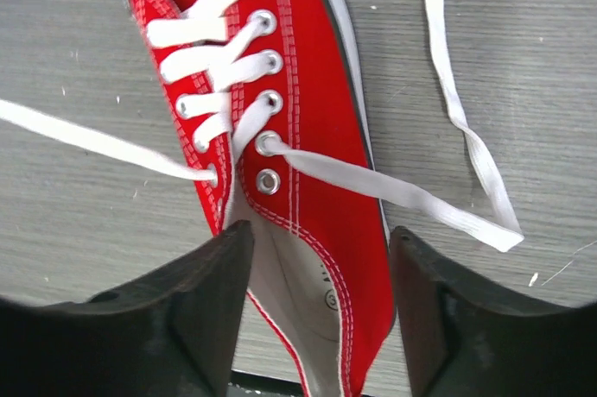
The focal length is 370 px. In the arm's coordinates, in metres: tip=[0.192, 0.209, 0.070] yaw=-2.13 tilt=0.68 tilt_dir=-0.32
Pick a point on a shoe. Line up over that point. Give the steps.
Shoe: at (252, 40)
Where the gripper would land: (319, 233)
Offset right in the picture ≈ -0.028 m
Offset up in the picture ≈ 0.075 m
Picture right, in the arm's axes = (cos(yaw), sin(yaw)) = (cos(-2.13), sin(-2.13)) = (-0.531, -0.848)
Picture up, in the arm's axes = (-sin(yaw), cos(yaw)) = (0.848, -0.531)
Move = offset right · picture right + offset up · picture up = -0.028 · (-0.531, -0.848) + 0.075 · (0.848, -0.531) = (0.078, -0.016) m
Target = tip + move = (0.192, 0.209) + (0.078, -0.016) = (0.270, 0.193) m
Distance to move = √(0.078² + (-0.016)²) = 0.080 m
Already lined up (within 0.02 m)? 0.080 ≥ 0.02, so no
